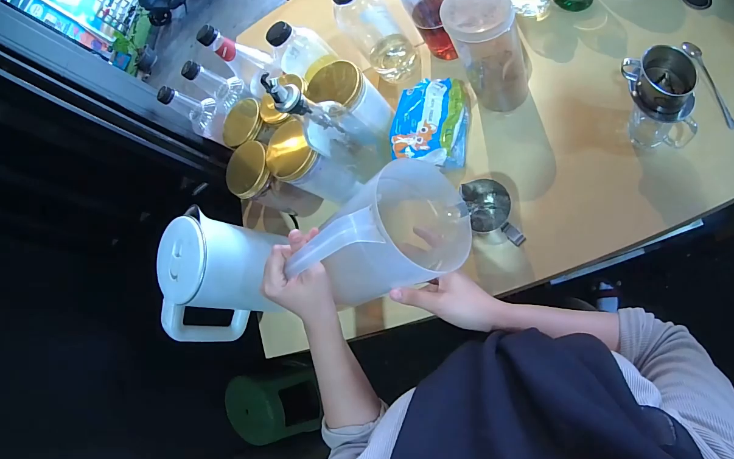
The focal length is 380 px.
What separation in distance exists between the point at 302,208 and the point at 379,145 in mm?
199

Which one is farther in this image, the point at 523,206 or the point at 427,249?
the point at 523,206

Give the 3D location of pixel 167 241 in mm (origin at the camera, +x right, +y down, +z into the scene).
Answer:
(-307, 19, 515)

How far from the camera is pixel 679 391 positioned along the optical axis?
0.216m

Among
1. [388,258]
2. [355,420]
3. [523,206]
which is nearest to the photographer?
[388,258]

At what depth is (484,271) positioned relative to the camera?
52.2 centimetres

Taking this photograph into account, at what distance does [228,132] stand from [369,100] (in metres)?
0.257

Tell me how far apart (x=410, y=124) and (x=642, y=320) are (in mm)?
429

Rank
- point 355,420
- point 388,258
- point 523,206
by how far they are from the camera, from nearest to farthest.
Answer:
point 388,258 → point 355,420 → point 523,206

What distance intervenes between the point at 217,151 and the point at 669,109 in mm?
765

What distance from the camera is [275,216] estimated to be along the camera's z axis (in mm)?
740

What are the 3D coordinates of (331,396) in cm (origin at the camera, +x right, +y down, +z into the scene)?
(-5.1, 21.1, 44.2)

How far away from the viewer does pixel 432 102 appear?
538mm

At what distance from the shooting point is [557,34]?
525mm

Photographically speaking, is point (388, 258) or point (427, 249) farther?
point (427, 249)

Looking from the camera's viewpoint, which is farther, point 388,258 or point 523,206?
point 523,206

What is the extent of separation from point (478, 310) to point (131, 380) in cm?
157.2

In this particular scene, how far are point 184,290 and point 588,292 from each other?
4.428 ft

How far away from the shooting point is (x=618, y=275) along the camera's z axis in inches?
46.18

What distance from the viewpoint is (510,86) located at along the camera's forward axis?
1.628 feet

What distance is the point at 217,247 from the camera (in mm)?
492

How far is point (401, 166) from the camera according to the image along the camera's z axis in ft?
1.355

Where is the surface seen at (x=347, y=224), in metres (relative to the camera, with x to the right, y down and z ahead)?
(-0.017, -0.005, 0.334)
